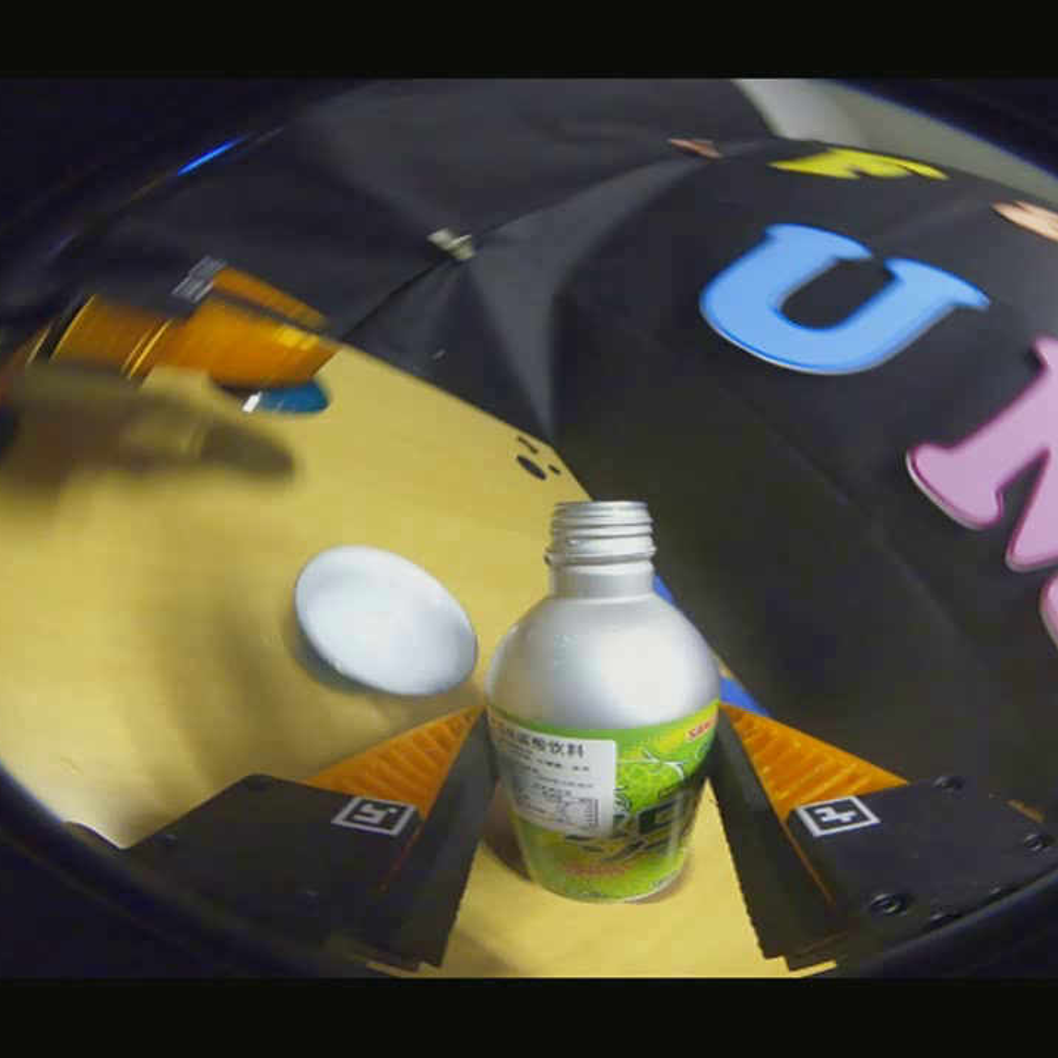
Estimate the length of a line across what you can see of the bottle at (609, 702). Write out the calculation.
Real span ≈ 6.0 cm
Edges: (487, 702), (719, 702)
Span in pixels = 719 − 487 = 232 px
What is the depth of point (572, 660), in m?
0.112
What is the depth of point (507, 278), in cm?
68.3
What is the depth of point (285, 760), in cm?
13.1
